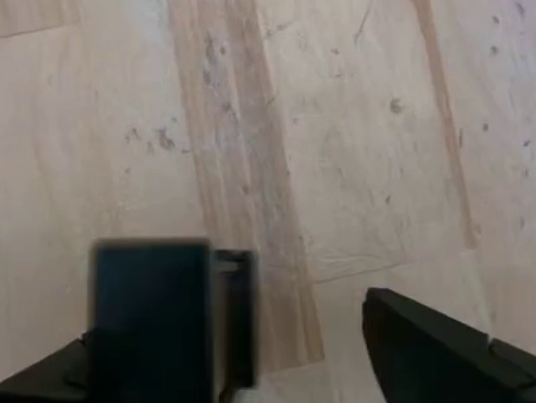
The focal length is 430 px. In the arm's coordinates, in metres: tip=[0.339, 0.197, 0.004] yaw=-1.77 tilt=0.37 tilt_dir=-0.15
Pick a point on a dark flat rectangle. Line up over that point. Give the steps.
Dark flat rectangle: at (153, 333)
Where the gripper would land: (264, 296)
Offset right in the image ≈ -0.018 m
Offset up in the image ≈ 0.005 m (measured in the arm's xy plane; from this camera angle, the point appears below the landing spot)
Image right, in the arm's axes = (cos(yaw), sin(yaw)) = (cos(-1.77), sin(-1.77)) = (-0.198, -0.980)
Image up, in the arm's axes = (-sin(yaw), cos(yaw)) = (0.980, -0.198)
Move = offset right · image right + offset up · image up = -0.018 · (-0.198, -0.980) + 0.005 · (0.980, -0.198) = (0.008, 0.017) m
Target = tip + move = (0.339, 0.197) + (0.008, 0.017) = (0.347, 0.214) m
Distance to move = √(0.008² + 0.017²) = 0.019 m
Lined up before moving (within 0.02 m)? 0.019 < 0.02, so yes
